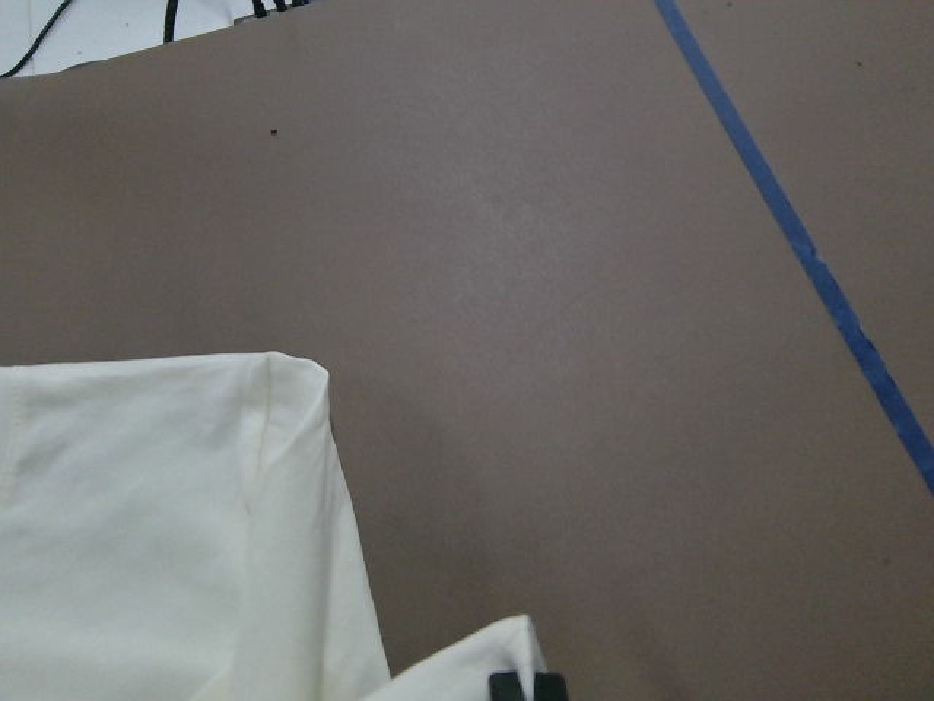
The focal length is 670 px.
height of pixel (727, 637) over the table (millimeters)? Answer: 0 millimeters
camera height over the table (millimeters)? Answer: 260 millimeters
